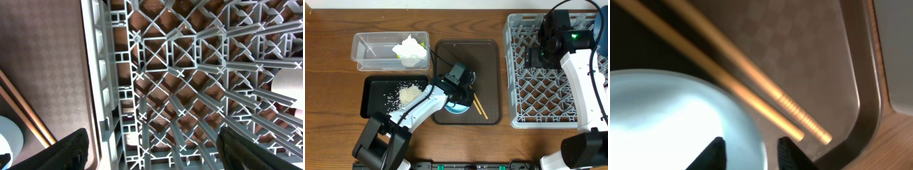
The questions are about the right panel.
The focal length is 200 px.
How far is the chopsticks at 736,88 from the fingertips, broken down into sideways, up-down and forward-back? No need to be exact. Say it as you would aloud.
nine millimetres to the left, then three millimetres up, then fifty-three millimetres forward
